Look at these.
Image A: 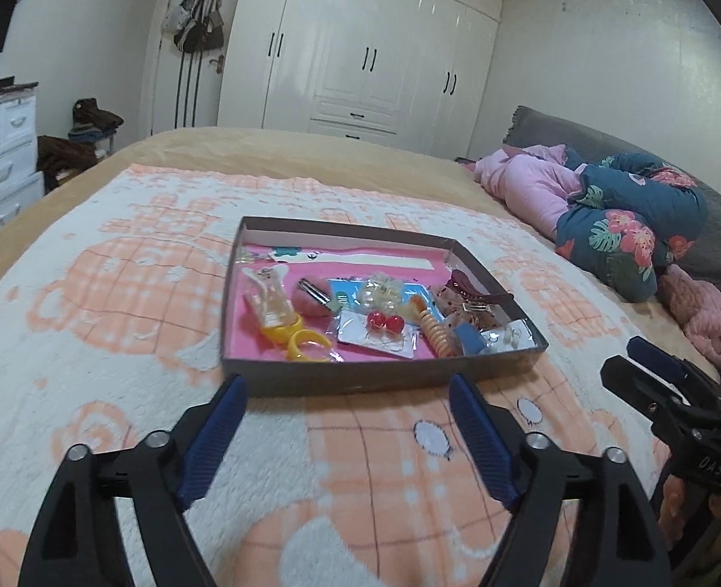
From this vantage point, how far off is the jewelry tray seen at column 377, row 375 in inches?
8.4
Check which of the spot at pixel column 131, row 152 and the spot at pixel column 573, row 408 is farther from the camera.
spot at pixel column 131, row 152
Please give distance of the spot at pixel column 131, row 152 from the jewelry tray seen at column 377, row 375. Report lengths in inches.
40.3
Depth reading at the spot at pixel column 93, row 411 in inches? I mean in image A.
5.4
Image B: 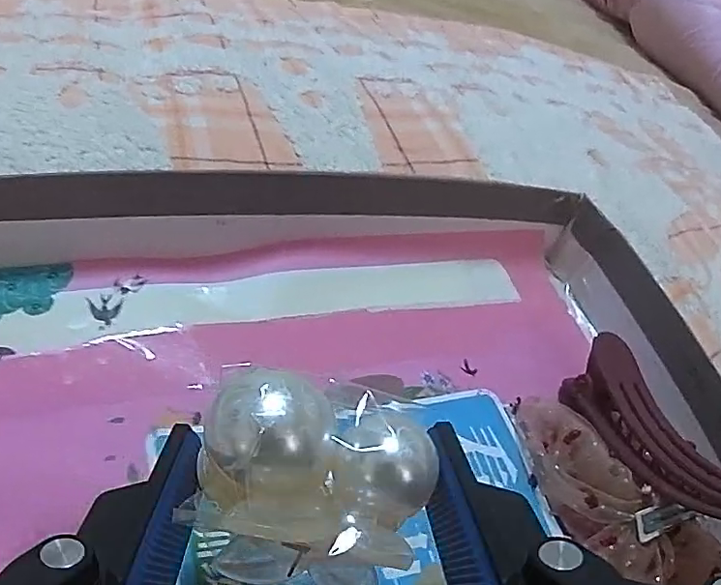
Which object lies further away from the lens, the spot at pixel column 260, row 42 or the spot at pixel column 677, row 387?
spot at pixel column 260, row 42
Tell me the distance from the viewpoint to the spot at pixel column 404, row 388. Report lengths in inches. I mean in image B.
8.0
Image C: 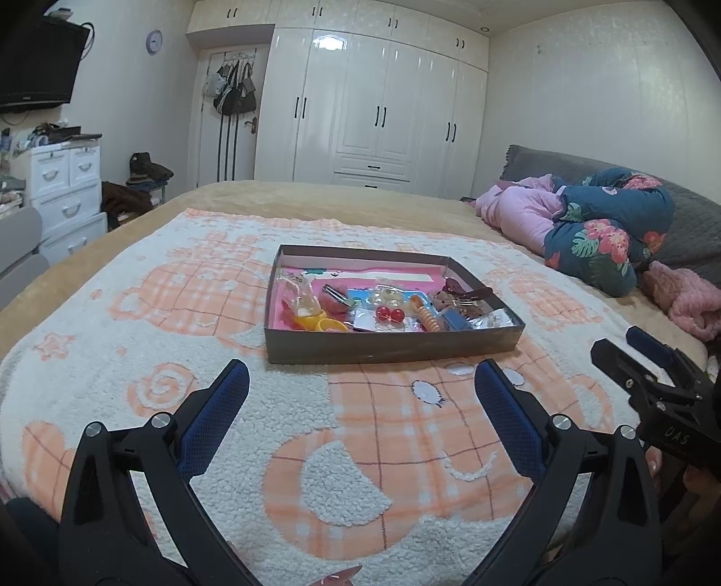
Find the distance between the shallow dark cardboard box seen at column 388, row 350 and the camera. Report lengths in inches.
10.4
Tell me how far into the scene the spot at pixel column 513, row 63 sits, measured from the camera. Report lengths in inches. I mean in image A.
77.6
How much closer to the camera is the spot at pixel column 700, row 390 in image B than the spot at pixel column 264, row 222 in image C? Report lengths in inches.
17.6
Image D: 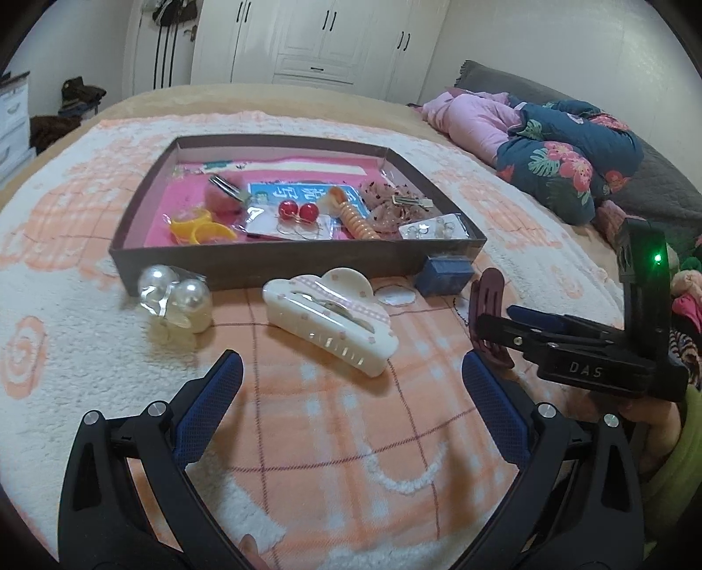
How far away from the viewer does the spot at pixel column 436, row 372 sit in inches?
6.0
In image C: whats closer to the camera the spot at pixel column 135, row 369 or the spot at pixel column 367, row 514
spot at pixel column 367, row 514
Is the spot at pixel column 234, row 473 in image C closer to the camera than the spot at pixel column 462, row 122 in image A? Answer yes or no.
yes
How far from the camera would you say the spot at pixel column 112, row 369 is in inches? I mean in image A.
6.7
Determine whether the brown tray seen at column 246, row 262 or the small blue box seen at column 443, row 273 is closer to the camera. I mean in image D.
brown tray
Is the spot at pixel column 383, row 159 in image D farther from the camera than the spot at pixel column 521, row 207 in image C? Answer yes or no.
no
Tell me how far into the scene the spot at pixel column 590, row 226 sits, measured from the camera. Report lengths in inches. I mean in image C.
24.4
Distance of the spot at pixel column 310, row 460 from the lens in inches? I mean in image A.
6.6
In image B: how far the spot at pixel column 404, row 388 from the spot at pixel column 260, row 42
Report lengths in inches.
10.0
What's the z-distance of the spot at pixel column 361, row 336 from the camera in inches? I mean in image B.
8.4
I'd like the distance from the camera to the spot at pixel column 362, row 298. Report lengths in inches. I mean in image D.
5.9
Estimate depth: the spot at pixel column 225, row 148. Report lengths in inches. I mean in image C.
106.8
